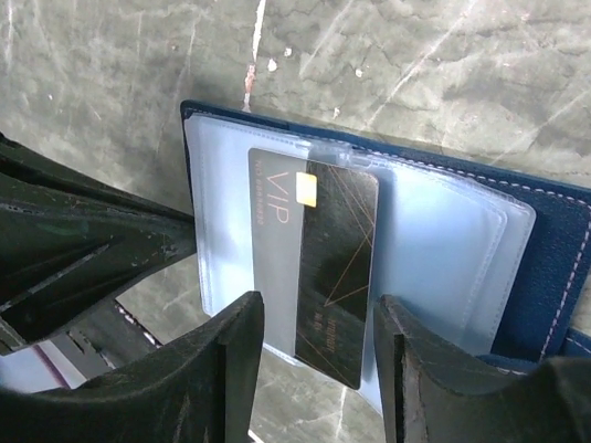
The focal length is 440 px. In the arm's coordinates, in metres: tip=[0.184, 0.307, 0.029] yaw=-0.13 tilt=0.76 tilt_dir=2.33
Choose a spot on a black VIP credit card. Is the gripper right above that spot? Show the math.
Black VIP credit card: pixel (313, 212)
Spot straight below the gripper: (335, 291)
Gap right in the image ~ -0.010 m
Gap up in the image ~ 0.027 m
Image right, in the arm's axes = (cos(yaw), sin(yaw)) = (cos(-0.13), sin(-0.13)) = (0.992, -0.130)
Image up, in the arm's axes = (-sin(yaw), cos(yaw)) = (0.130, 0.992)
Move = gap right * image right + gap up * image up = -0.010 * (0.992, -0.130) + 0.027 * (0.130, 0.992) = (-0.006, 0.028) m
Goal = tip + move = (0.184, 0.307) + (-0.006, 0.028) = (0.178, 0.335) m
Length of the move = sqrt((-0.006)**2 + 0.028**2) = 0.029 m
Lined up (within 0.02 m)? 0.029 >= 0.02, so no
